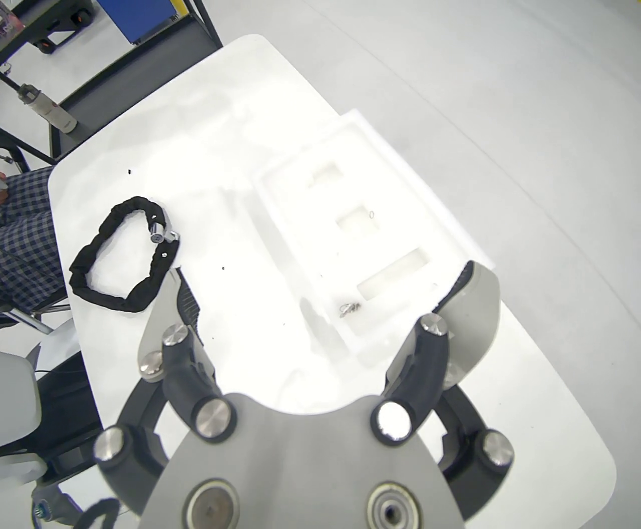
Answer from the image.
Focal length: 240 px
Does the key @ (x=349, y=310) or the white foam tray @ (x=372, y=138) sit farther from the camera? white foam tray
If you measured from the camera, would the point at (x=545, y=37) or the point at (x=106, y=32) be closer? point at (x=545, y=37)
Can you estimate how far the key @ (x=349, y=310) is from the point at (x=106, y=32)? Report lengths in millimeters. 3301
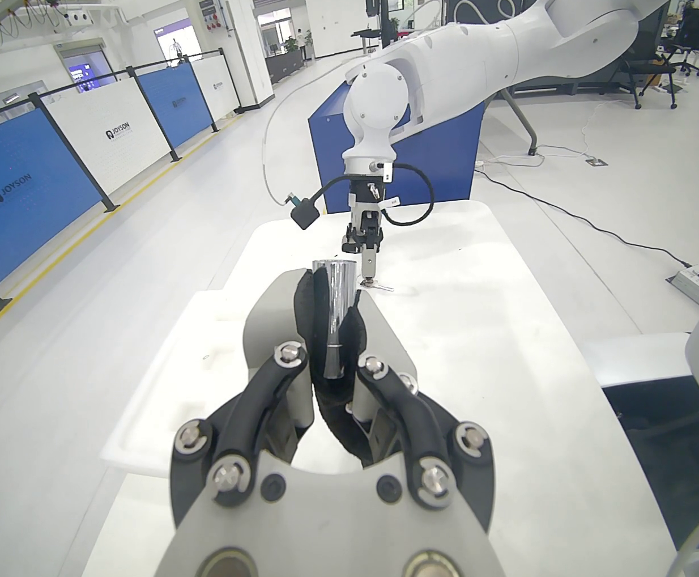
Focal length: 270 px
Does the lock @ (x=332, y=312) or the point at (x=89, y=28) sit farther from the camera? point at (x=89, y=28)
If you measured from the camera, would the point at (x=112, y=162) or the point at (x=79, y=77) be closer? point at (x=112, y=162)
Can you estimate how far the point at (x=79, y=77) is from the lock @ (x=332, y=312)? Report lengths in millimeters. 6109
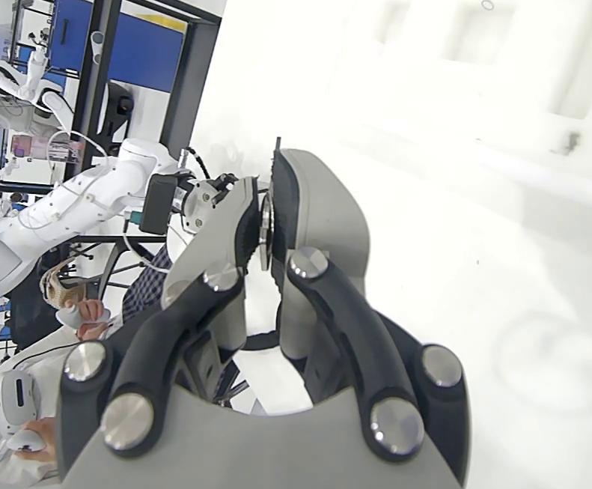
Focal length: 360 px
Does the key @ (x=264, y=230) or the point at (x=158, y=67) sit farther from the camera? point at (x=158, y=67)
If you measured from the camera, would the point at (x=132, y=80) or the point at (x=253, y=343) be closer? point at (x=253, y=343)
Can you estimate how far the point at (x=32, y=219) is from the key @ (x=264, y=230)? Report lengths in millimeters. 580
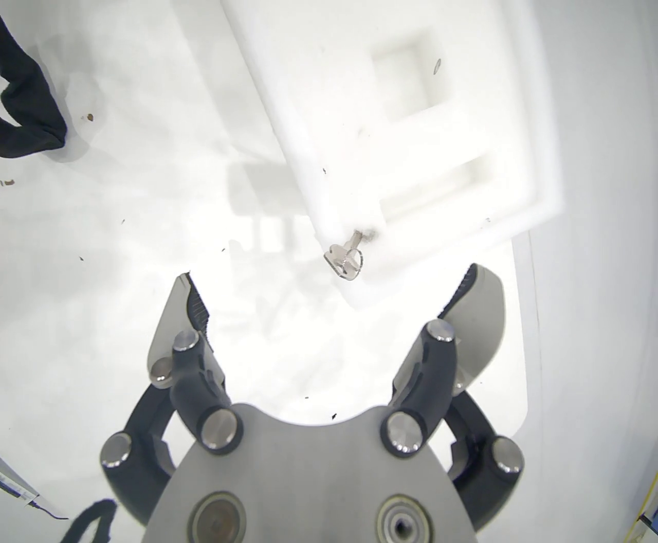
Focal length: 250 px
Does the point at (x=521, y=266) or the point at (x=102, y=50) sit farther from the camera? point at (x=521, y=266)
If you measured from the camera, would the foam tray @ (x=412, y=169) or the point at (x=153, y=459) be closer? point at (x=153, y=459)
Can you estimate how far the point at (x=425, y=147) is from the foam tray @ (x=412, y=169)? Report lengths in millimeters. 20
